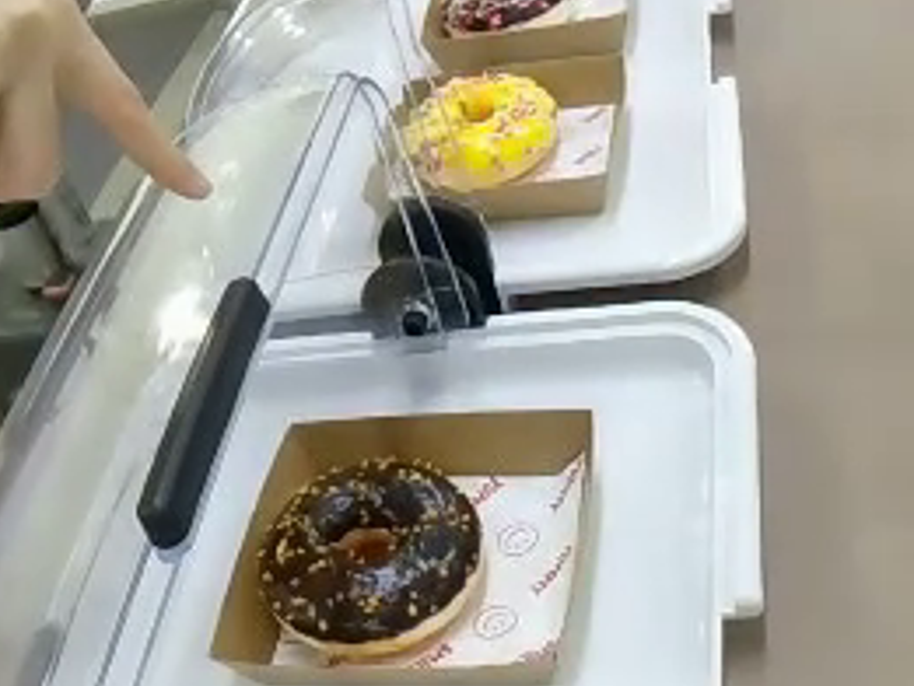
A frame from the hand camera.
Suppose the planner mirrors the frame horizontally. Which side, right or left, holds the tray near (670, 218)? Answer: Left
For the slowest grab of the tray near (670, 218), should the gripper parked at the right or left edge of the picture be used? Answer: Left
